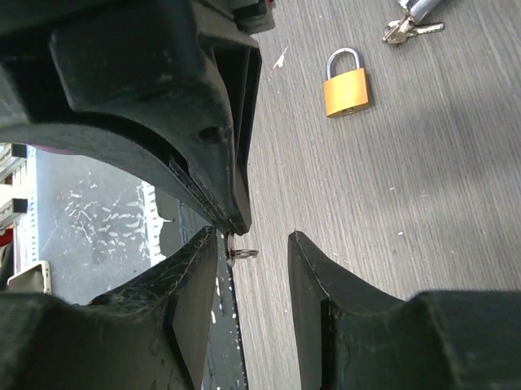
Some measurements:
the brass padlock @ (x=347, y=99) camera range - 11.2 inches
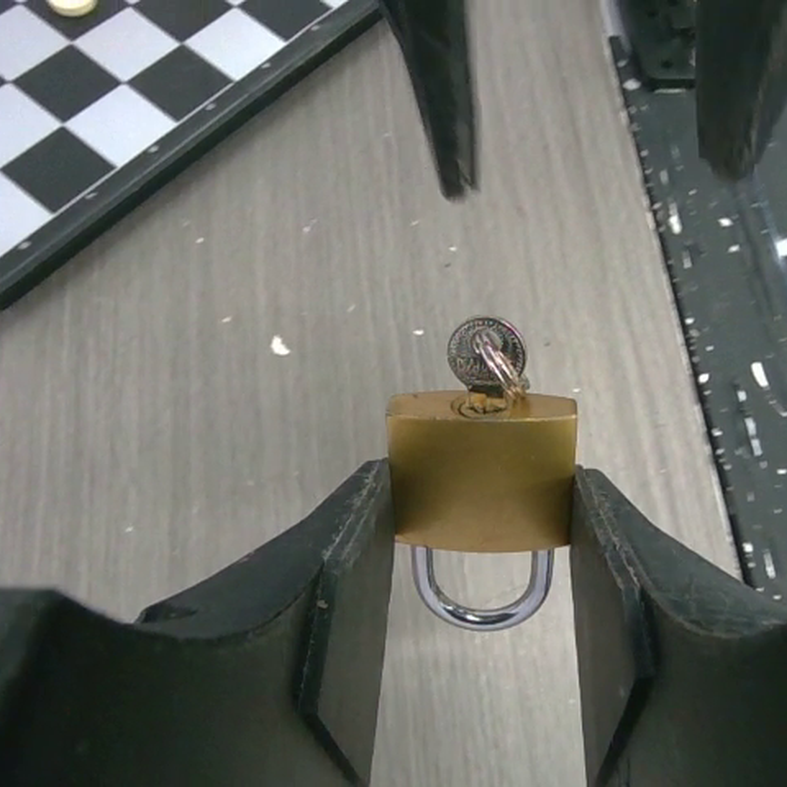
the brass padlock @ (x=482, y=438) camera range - 5.2 inches
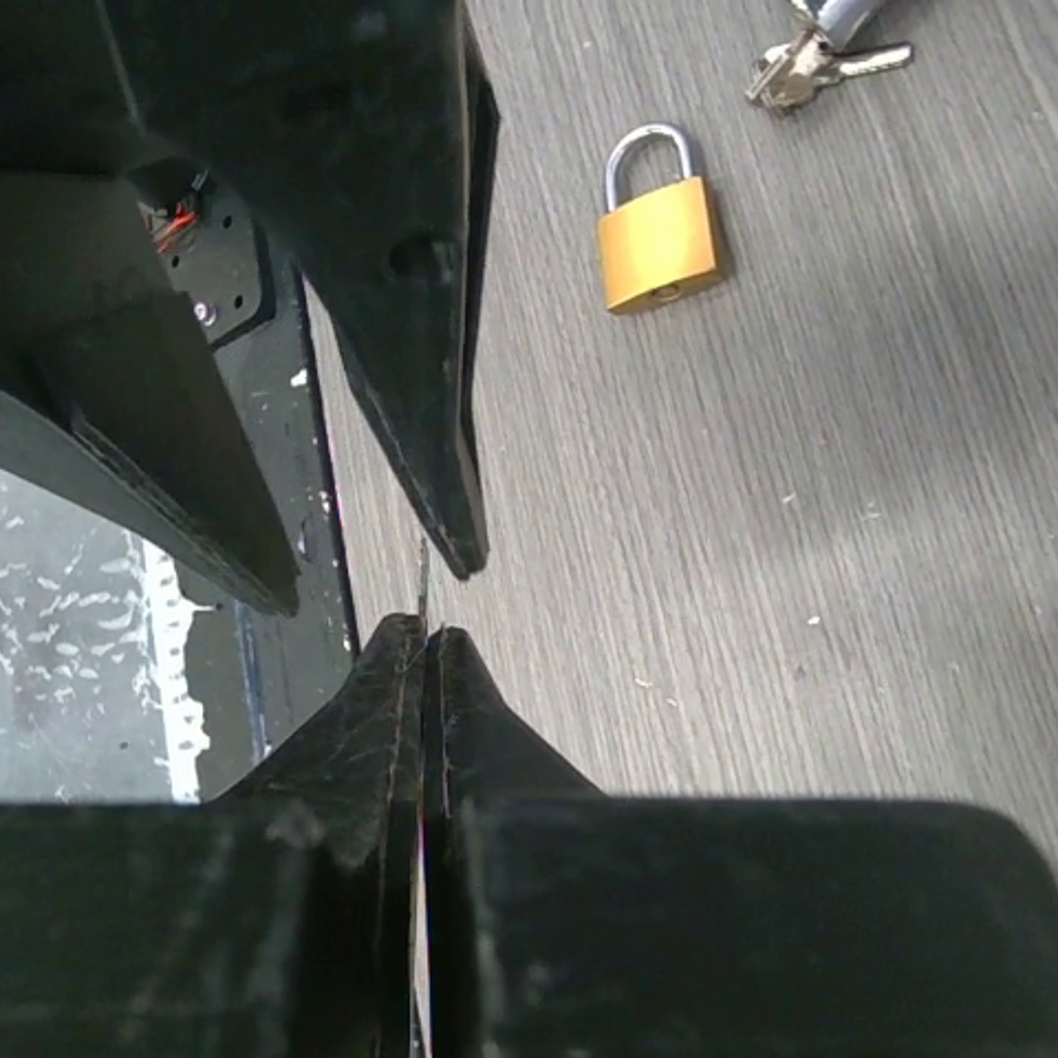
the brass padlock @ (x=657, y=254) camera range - 11.2 inches
